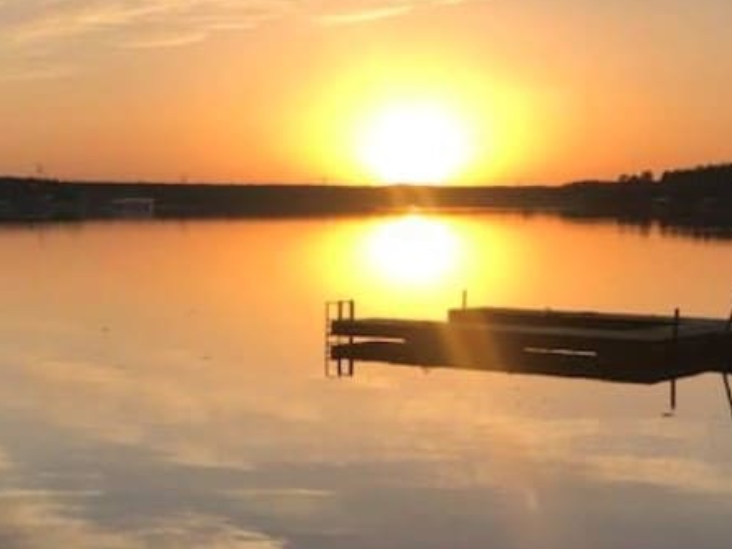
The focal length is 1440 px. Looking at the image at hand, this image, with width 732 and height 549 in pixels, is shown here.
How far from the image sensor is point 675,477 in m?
21.5

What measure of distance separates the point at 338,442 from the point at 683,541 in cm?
794

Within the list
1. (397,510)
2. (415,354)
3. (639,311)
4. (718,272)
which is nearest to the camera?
(397,510)

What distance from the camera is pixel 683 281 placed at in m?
70.4

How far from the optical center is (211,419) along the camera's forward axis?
2572 centimetres

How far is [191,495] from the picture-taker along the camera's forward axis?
19175mm

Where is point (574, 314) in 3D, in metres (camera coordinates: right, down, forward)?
(6.11, 1.19, 43.02)

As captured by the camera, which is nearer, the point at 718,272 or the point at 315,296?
the point at 315,296

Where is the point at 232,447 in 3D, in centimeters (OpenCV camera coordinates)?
(-214, 278, 2294)

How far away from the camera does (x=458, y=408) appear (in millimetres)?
29226

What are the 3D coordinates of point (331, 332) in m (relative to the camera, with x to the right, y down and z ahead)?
(-0.99, 1.64, 40.37)

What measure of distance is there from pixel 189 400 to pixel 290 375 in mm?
5422

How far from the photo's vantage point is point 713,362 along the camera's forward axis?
3812 centimetres

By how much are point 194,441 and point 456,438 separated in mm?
4659

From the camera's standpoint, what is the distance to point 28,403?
89.2ft

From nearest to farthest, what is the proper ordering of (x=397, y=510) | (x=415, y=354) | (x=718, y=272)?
(x=397, y=510), (x=415, y=354), (x=718, y=272)

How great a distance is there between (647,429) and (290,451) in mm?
7212

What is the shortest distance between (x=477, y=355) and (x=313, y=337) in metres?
5.81

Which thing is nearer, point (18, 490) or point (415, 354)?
point (18, 490)

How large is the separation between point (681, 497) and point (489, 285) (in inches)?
1959

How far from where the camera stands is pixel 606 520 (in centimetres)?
1833

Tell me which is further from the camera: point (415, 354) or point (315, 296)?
point (315, 296)

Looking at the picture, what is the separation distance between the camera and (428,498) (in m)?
19.3
